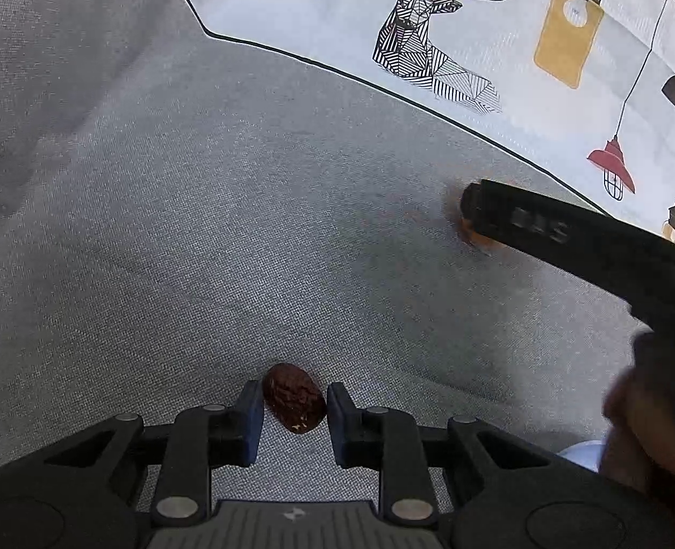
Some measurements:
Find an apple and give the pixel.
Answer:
not visible
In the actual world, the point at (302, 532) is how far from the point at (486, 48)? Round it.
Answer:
~0.37m
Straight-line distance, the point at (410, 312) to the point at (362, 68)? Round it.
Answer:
~0.19m
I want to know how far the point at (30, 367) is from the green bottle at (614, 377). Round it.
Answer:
green bottle not visible
